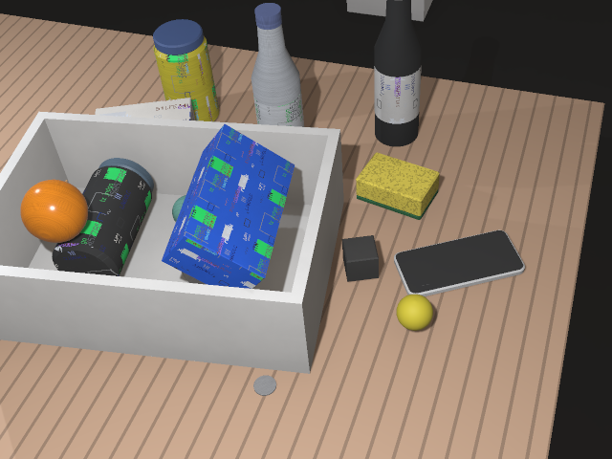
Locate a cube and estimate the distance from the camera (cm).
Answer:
[360,258], 91.0 cm

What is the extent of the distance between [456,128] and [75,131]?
50.8cm

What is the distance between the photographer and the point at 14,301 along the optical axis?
33.44 inches

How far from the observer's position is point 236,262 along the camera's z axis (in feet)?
2.663

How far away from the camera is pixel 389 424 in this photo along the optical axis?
0.806 meters

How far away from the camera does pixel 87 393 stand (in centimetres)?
85.5

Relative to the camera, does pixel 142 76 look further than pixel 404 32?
Yes

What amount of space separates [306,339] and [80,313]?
24.0cm

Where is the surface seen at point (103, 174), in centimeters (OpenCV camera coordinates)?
(-24.5, -6.6, 97.2)

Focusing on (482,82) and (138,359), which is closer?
(138,359)

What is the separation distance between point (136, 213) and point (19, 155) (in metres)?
0.151

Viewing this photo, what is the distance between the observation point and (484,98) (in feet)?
3.782

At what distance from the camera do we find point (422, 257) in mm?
943

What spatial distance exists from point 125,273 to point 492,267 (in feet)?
1.422

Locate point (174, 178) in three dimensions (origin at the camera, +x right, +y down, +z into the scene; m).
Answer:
(-0.169, -0.066, 1.030)

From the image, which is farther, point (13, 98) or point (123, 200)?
point (13, 98)

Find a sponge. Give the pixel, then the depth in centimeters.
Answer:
(397, 185), 99.0 centimeters

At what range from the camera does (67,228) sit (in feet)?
2.832

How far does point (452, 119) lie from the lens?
1125 millimetres
